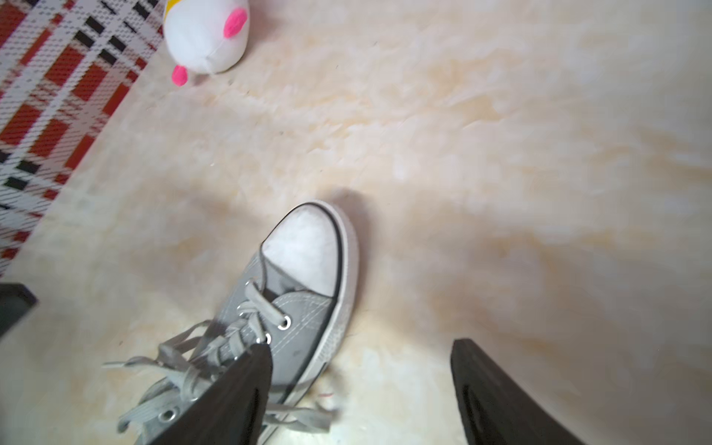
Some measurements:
So how far away from us is the shoe at x=287, y=306 in this picture?
1: 16.4cm
2: 3.6cm
3: 1.7cm
4: 7.7cm
=> 1
gripper to the shoe at x=287, y=306: go left or go right?
1: right
2: left
=> 2
how far forward must the claw go to be level with the pink-and-white plush toy at x=206, y=26
1: 15.1cm
2: 30.3cm
=> 2
The pink-and-white plush toy at x=206, y=26 sits on which side of the fingers, left or right?
1: left
2: right
=> 1
